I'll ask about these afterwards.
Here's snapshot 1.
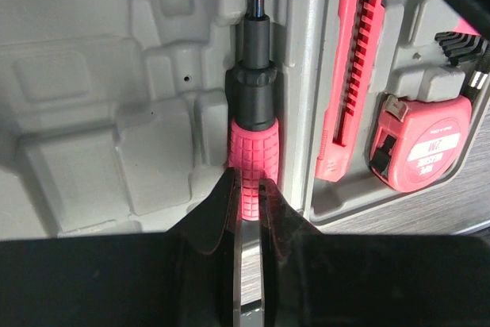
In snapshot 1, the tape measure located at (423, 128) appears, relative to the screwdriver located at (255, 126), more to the right.
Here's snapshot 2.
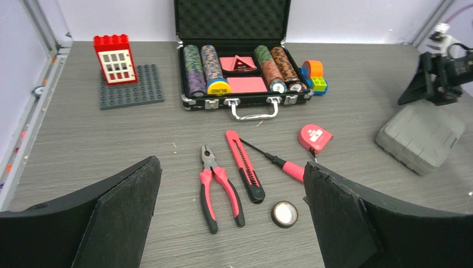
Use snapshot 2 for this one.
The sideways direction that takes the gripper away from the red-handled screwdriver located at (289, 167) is left.
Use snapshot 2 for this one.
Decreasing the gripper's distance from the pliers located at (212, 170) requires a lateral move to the left.
